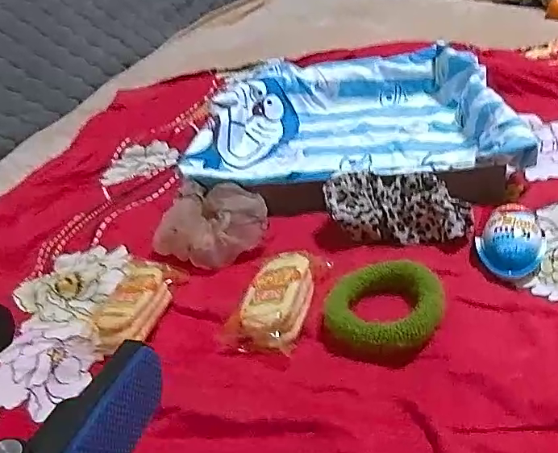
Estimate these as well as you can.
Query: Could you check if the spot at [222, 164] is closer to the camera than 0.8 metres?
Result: Yep
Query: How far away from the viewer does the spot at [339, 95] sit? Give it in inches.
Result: 24.0
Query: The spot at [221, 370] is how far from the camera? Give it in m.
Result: 0.306
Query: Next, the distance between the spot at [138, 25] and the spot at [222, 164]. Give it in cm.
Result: 81.5
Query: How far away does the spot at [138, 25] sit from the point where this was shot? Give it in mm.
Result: 1155
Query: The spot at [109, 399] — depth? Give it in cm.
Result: 9.4
